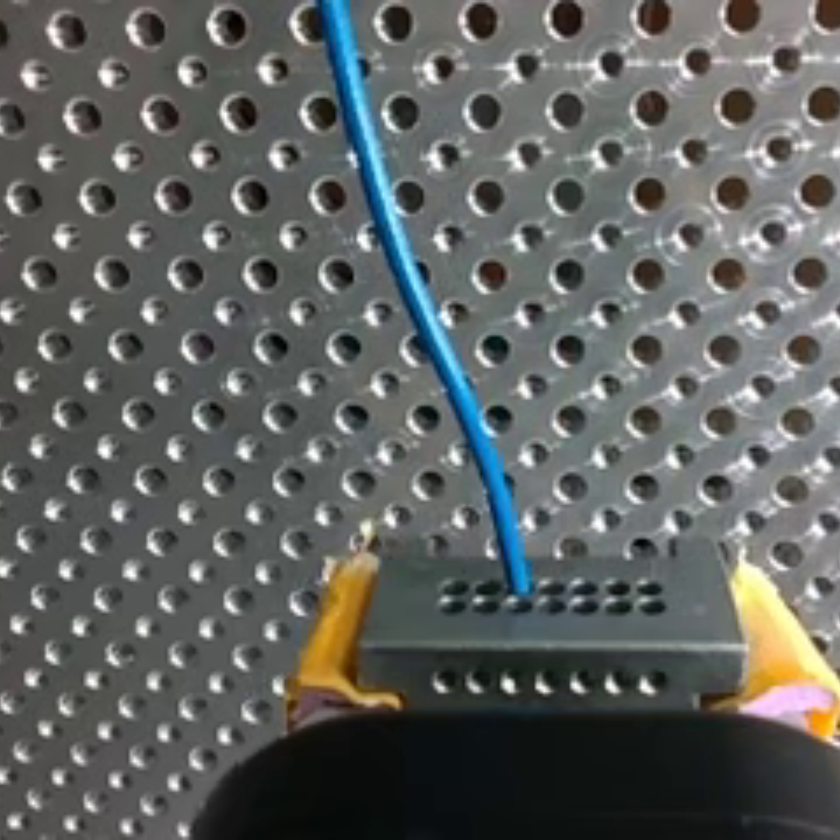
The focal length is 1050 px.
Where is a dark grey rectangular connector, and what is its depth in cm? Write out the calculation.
Location: (621, 638)
Opposite edges: (365, 626), (736, 626)
Size in the image = 736 - 365 = 371 px
Physical size ≈ 4.0 cm
Distance = focal length · physical size / size in the image = 1050 · 4.0 / 371 = 11.3 cm
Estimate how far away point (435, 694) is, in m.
0.114
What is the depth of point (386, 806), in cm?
7.5
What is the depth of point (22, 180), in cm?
27.1
